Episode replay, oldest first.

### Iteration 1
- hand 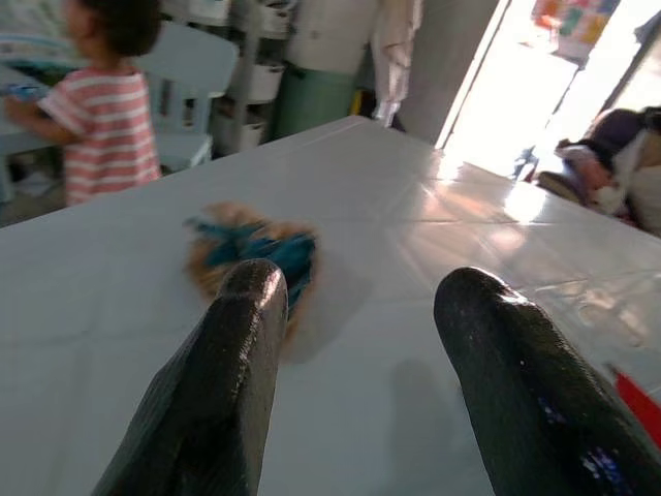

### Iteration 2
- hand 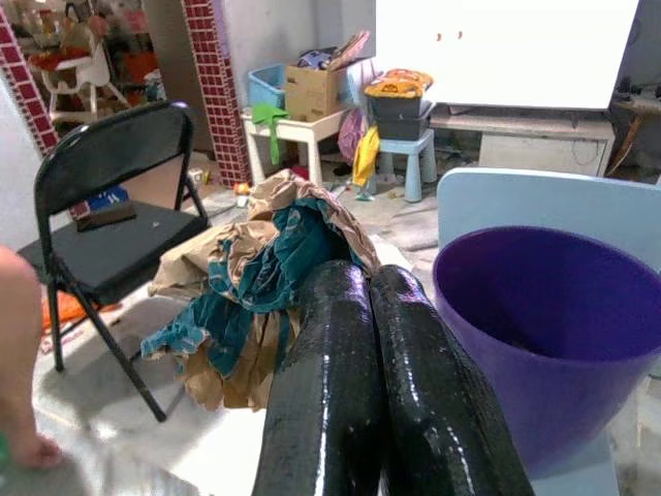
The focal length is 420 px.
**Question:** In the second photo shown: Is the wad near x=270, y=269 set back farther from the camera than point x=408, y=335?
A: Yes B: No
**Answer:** A: Yes

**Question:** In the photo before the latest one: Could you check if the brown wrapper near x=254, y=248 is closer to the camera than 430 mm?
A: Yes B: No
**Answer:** A: Yes

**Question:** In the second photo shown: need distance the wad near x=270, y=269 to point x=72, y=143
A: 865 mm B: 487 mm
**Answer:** A: 865 mm

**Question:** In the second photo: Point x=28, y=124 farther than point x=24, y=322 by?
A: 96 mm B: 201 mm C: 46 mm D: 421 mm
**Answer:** D: 421 mm

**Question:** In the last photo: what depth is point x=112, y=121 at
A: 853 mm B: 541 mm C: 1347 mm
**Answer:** A: 853 mm

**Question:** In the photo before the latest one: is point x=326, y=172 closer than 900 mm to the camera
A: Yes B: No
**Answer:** A: Yes

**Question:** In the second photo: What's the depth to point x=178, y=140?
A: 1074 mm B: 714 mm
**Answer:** A: 1074 mm

